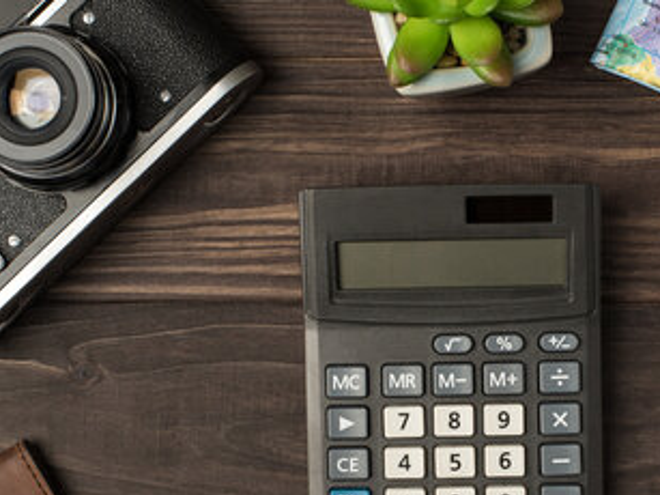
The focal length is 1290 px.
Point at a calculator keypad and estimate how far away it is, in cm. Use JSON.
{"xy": [458, 453], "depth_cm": 44.1}
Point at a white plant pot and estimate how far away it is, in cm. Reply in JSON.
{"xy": [465, 74], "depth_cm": 42.9}
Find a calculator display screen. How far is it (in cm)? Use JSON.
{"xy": [452, 263], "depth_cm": 44.1}
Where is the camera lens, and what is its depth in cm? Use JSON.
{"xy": [46, 106], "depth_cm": 42.1}
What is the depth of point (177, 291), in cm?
45.4
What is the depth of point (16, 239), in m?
0.432
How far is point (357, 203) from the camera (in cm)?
43.7
